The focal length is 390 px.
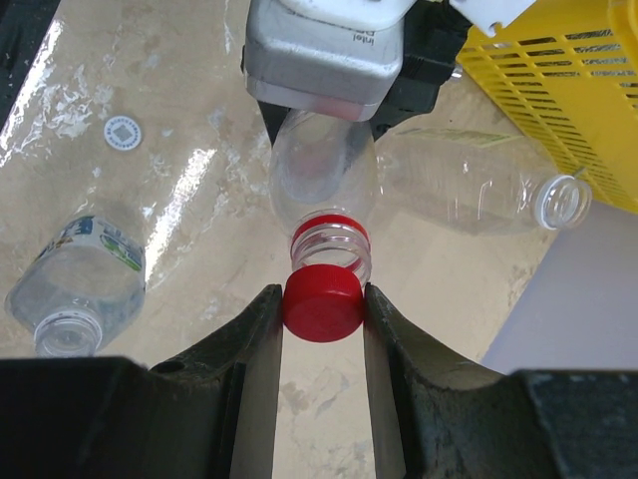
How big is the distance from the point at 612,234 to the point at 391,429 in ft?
2.179

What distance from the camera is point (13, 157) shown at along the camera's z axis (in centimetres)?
31.9

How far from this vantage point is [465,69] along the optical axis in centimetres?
45.6

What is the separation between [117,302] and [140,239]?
0.159m

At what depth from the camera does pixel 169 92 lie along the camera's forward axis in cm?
35.1

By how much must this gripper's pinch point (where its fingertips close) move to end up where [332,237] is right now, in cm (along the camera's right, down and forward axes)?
(0.4, -2.1, 0.7)

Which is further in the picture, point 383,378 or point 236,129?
point 236,129

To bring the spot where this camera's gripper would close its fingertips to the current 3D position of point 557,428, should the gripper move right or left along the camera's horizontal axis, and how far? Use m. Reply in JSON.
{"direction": "right", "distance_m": 0.020}

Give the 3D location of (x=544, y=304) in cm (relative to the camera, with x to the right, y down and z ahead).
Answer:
(35.4, 9.6, 63.2)

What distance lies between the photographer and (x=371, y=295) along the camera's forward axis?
0.425 ft

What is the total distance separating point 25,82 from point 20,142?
0.047 m

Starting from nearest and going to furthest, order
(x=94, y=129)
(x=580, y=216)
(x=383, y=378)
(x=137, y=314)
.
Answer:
(x=383, y=378) < (x=137, y=314) < (x=580, y=216) < (x=94, y=129)

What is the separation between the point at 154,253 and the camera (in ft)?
1.279

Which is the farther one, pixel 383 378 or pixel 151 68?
pixel 151 68

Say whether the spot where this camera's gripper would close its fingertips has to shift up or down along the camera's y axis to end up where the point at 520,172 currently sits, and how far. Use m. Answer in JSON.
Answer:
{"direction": "up", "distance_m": 0.074}

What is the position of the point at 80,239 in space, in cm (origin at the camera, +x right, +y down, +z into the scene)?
(-15.5, -0.3, 24.4)

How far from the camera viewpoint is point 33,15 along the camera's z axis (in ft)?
0.975

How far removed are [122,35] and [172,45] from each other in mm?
40

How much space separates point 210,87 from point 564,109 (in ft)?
1.166

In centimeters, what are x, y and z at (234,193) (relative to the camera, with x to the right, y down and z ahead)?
(-9.5, -5.4, 40.4)

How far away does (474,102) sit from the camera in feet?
1.616

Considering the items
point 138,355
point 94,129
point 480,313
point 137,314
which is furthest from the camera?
point 480,313

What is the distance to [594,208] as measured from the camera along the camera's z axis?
625 mm

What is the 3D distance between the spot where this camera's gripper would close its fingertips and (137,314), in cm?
16.5

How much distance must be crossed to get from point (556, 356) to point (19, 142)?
0.706 meters

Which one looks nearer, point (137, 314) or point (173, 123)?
point (137, 314)

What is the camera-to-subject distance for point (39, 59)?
306 millimetres
